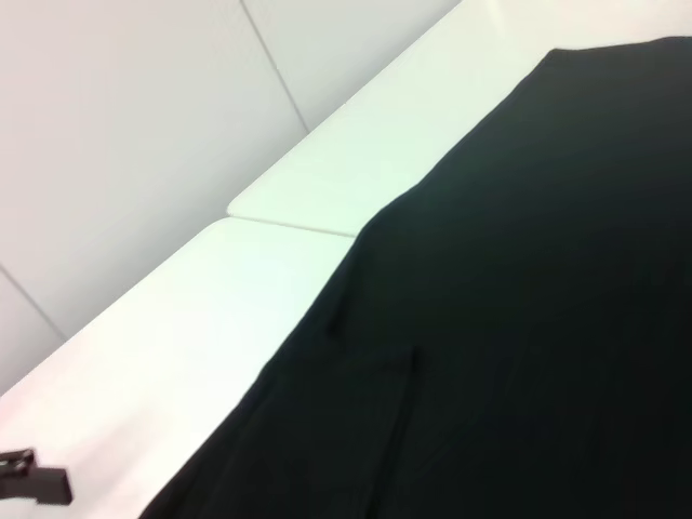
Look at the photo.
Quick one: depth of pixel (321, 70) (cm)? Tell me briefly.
I'd say 86.9 centimeters.
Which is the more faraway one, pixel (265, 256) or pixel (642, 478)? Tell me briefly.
Pixel (265, 256).
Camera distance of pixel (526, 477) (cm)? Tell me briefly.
The camera is 32.1 centimeters from pixel (526, 477).
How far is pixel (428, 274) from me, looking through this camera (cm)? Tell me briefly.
Roughly 48.6 centimeters from the viewpoint.
